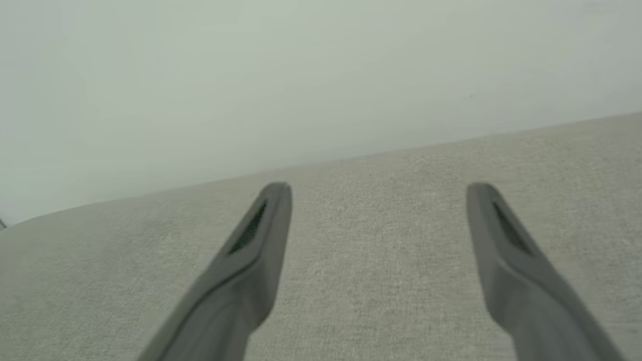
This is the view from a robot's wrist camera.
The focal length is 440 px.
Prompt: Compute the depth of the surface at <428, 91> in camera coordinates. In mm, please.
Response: around 622 mm

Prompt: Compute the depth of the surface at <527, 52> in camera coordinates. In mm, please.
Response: around 558 mm

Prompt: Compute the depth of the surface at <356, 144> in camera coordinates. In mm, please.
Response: around 699 mm

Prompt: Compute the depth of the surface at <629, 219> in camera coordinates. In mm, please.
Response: around 279 mm

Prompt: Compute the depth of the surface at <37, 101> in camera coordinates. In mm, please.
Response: around 814 mm

